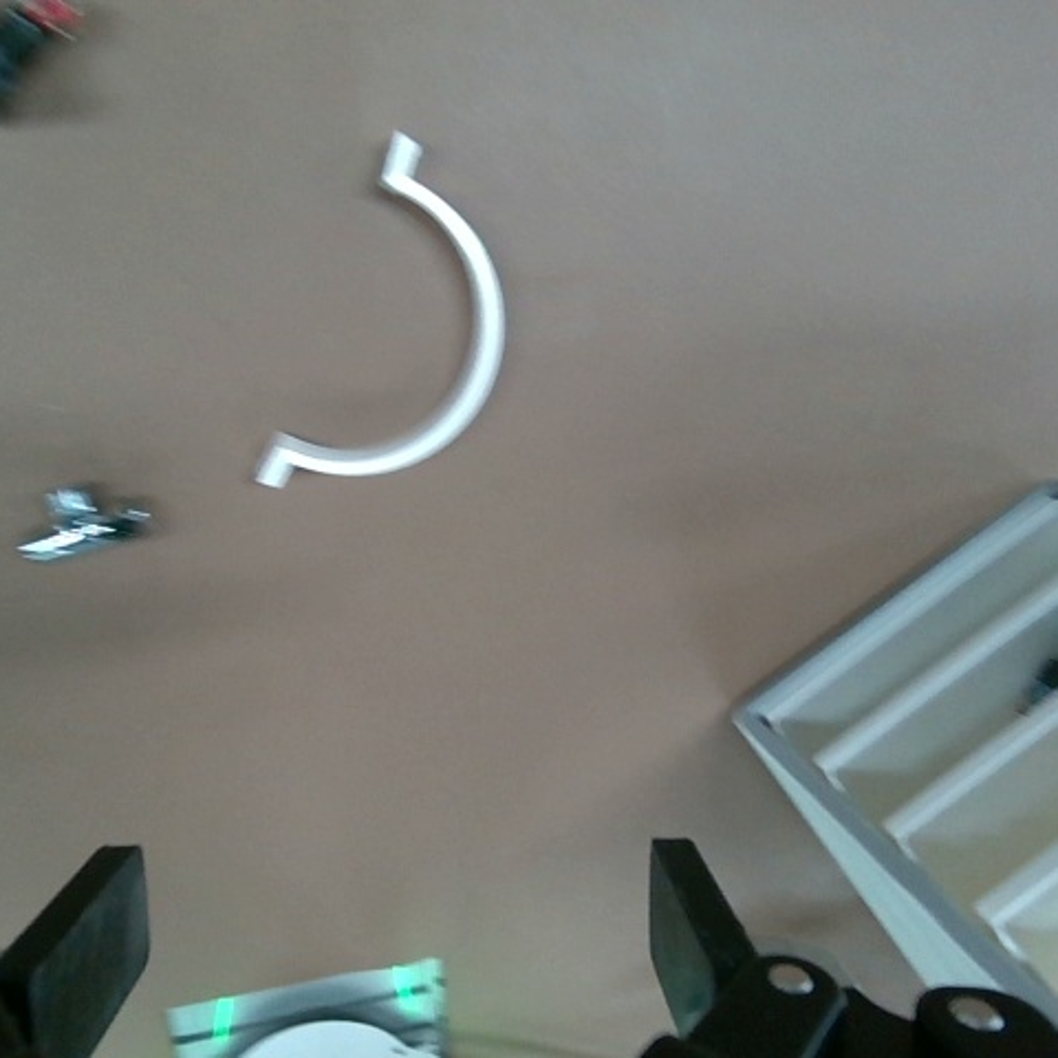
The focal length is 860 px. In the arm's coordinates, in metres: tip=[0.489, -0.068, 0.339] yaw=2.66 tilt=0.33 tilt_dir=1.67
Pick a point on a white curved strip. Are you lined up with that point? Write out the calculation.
White curved strip: pixel (289, 452)
Going straight down, the gripper lands at: (321, 437)
Gap right in the image: about -0.018 m
Gap up in the image: about -0.004 m
Image right, in the arm's axes = (cos(yaw), sin(yaw)) = (cos(2.66), sin(2.66)) = (-0.886, 0.463)
Image up, in the arm's axes = (-sin(yaw), cos(yaw)) = (-0.463, -0.886)
Move = gap right * image right + gap up * image up = -0.018 * (-0.886, 0.463) + (-0.004) * (-0.463, -0.886) = (0.018, -0.005) m
Target = tip + move = (0.489, -0.068) + (0.018, -0.005) = (0.507, -0.073) m
Distance to move = sqrt(0.018^2 + (-0.005)^2) = 0.019 m
Lined up (within 0.02 m)? 0.019 < 0.02, so yes
